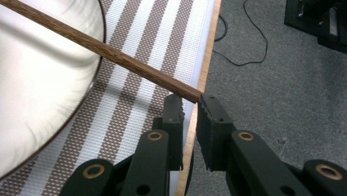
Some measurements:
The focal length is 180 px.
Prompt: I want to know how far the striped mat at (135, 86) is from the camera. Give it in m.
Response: 0.134 meters or so.

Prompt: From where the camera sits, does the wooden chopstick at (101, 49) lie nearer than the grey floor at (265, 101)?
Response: Yes.

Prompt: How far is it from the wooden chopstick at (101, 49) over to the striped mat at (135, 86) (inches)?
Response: I get 1.9 inches.

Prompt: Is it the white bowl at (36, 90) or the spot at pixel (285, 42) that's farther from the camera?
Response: The spot at pixel (285, 42).

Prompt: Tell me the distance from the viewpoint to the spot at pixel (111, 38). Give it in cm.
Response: Roughly 14.2 centimeters from the viewpoint.

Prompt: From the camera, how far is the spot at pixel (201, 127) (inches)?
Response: Depth: 3.4 inches.

